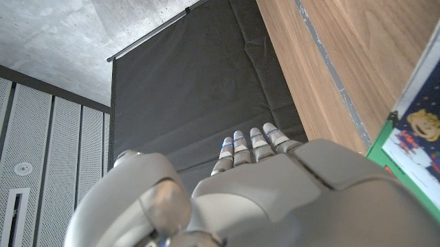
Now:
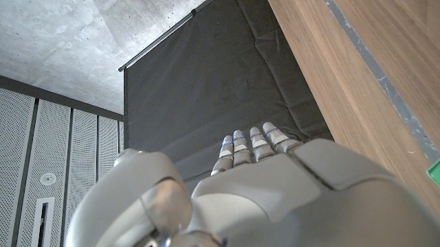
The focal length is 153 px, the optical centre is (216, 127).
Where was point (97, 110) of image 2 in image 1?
[81, 100]
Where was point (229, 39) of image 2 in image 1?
[220, 40]
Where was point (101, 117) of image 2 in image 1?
[85, 107]
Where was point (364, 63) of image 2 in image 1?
[330, 75]
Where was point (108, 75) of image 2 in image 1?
[96, 64]
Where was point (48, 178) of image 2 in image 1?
[23, 168]
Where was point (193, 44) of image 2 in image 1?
[185, 41]
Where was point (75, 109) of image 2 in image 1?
[57, 97]
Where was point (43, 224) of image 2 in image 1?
[16, 216]
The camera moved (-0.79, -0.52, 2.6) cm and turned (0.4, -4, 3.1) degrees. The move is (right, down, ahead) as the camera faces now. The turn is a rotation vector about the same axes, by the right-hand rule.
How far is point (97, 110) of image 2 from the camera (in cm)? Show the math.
In image 1: (81, 100)
Lens distortion: small
With the camera's turn undone = (81, 100) rotated by (-0.4, 4, -3.1) degrees = (98, 109)
Parallax in x = 98 − 97 = 1 px, too small to triangulate
Estimated depth ≈ 141.4 cm
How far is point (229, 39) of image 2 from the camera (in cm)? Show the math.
In image 1: (220, 40)
Lens distortion: small, but non-square pixels can throw off triangulation
Estimated depth ≈ 67.3 cm
